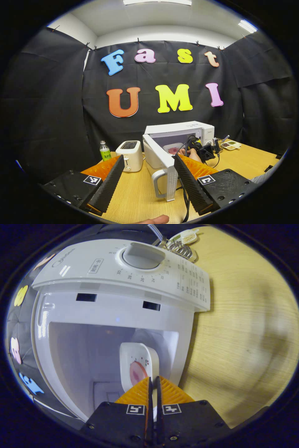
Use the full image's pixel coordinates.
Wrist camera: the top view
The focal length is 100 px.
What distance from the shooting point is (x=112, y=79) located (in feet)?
2.78

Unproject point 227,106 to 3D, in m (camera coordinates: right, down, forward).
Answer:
(0.849, -0.073, 0.848)

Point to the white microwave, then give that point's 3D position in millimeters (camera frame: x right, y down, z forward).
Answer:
(179, 129), at (170, 110, 533)

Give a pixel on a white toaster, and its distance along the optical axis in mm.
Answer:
(130, 150), 454 mm

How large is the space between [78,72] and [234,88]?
5.509ft

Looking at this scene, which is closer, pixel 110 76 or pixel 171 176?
pixel 171 176

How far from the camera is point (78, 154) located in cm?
60.4

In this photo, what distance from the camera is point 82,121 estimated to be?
71.6 centimetres

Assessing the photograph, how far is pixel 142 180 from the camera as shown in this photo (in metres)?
0.37

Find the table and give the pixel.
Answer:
[137,193]

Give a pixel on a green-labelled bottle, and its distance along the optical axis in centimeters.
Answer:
(105, 151), 47.4 centimeters

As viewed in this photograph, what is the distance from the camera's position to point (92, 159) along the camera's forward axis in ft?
2.35

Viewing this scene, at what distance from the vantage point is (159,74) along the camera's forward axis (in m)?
0.88

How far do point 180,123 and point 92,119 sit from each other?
0.75m

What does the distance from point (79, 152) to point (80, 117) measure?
0.34 meters

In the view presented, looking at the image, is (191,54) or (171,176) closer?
(171,176)

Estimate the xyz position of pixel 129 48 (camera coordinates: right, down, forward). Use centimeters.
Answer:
(-22.8, -79.1, 87.0)

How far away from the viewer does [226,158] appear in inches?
16.53

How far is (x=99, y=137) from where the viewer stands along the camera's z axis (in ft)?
2.60

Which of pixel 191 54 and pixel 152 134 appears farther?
pixel 191 54

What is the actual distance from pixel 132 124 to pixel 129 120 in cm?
4.7
